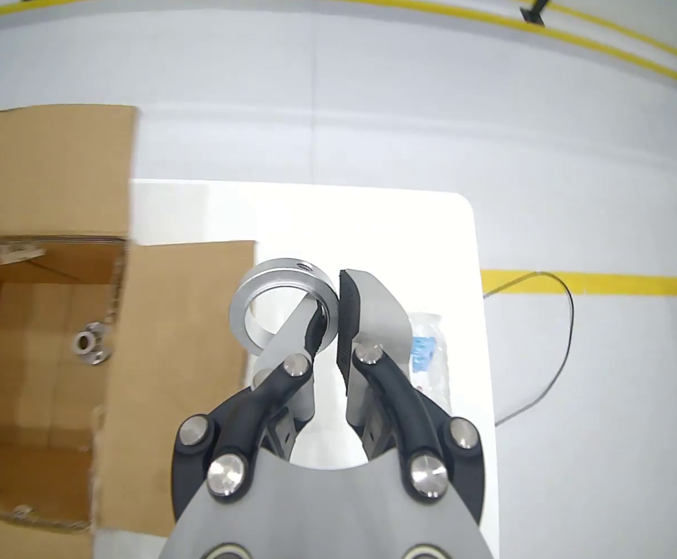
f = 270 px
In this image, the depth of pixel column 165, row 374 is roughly 20.5cm.
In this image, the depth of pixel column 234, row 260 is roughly 21.9cm.
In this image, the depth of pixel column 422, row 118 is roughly 126.4cm.
